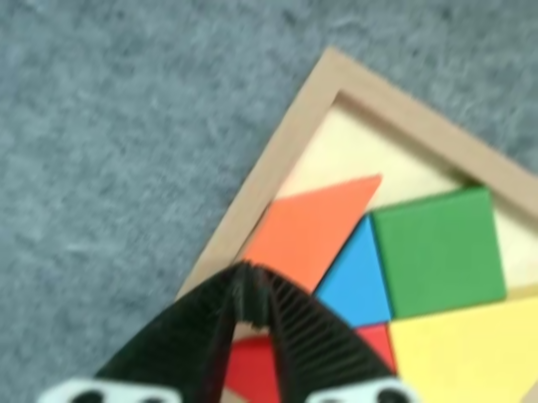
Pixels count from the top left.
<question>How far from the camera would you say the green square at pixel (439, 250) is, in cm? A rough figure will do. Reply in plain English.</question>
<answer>In camera coordinates, the green square at pixel (439, 250) has a depth of 12 cm.</answer>
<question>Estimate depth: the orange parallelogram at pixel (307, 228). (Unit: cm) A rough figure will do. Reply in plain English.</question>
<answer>Along the camera's viewing axis, the orange parallelogram at pixel (307, 228) is 12 cm out.</answer>
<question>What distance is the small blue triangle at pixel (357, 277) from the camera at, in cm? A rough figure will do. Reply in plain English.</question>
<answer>The camera's distance to the small blue triangle at pixel (357, 277) comes out to 12 cm.</answer>
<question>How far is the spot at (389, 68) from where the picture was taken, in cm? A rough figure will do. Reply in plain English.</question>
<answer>Along the camera's viewing axis, the spot at (389, 68) is 12 cm out.</answer>
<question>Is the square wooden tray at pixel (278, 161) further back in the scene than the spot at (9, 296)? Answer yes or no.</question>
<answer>No</answer>
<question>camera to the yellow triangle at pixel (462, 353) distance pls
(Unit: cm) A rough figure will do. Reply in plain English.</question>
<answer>The yellow triangle at pixel (462, 353) is at a depth of 12 cm.</answer>
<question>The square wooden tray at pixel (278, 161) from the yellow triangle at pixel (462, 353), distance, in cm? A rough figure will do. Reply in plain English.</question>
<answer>Measured point to point, the square wooden tray at pixel (278, 161) and the yellow triangle at pixel (462, 353) are 8 cm apart.</answer>
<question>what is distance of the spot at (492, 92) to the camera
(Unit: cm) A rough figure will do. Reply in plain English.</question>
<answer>From the lens, the spot at (492, 92) is about 12 cm away.</answer>
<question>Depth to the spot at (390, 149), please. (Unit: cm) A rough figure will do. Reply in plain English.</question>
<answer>The range from the camera to the spot at (390, 149) is 12 cm.</answer>
